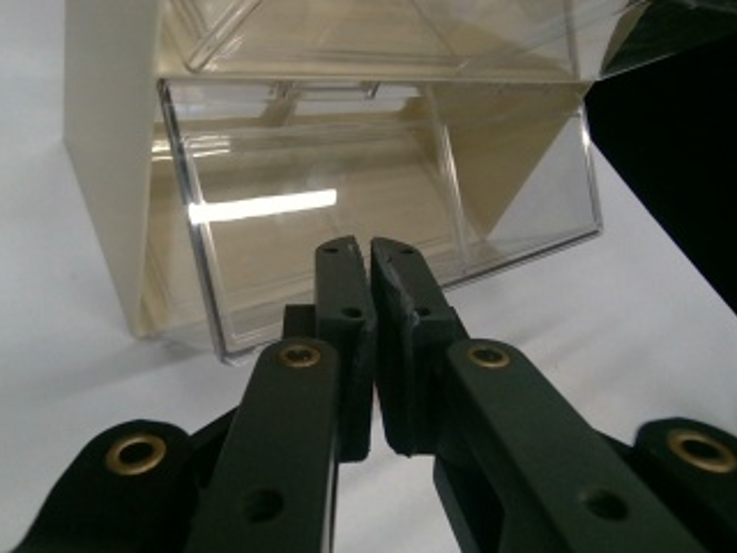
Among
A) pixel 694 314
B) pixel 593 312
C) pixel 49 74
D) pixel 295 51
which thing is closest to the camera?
pixel 295 51

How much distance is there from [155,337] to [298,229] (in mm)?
111

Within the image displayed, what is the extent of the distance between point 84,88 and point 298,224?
0.455 ft

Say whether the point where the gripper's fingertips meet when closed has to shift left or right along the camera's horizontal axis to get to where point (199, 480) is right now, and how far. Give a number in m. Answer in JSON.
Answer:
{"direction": "left", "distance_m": 0.023}

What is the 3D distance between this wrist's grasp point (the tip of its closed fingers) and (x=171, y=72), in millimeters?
98

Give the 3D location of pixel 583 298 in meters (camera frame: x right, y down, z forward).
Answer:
(0.176, 0.018, 0.426)

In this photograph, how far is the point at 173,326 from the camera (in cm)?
23.6

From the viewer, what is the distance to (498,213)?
0.362m

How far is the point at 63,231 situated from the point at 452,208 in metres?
0.261

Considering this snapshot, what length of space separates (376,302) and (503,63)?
0.647 feet

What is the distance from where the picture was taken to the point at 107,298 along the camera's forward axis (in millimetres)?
232

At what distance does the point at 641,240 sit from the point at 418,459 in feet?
1.237

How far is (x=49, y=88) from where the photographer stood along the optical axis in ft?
0.899

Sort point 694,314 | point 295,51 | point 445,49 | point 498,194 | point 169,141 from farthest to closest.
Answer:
point 694,314
point 498,194
point 445,49
point 295,51
point 169,141

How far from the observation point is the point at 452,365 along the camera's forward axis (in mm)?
75

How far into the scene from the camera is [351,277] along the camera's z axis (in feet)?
0.323

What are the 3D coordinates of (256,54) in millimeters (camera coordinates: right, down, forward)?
(-39, -77, 171)

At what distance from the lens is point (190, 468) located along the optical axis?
0.059 meters

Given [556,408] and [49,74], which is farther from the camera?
[49,74]

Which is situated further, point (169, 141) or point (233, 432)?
point (169, 141)

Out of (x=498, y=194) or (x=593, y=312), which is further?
(x=593, y=312)

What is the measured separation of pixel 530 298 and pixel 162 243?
0.891 feet

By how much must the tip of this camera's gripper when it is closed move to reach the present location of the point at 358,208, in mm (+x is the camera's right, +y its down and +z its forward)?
(-9, -48, 231)

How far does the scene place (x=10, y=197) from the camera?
232 millimetres

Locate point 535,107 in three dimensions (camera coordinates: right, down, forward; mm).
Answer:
(105, -107, 324)

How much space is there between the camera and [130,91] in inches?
6.51

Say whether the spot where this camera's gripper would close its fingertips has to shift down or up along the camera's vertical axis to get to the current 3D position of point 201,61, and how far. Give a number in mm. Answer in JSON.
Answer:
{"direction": "up", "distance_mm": 72}
